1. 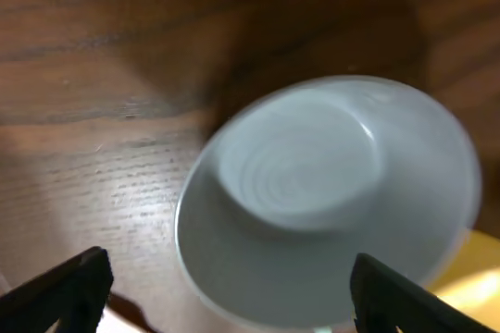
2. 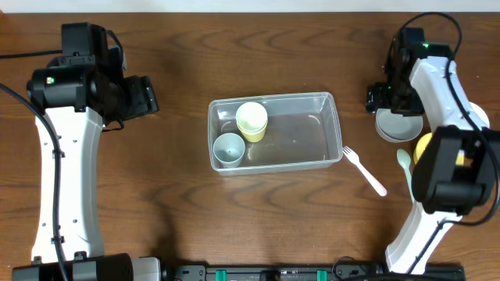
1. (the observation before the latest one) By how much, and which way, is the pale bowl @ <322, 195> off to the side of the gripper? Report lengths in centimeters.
5.2 cm to the right
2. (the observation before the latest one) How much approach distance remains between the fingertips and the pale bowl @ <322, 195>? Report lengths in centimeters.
7.1 cm
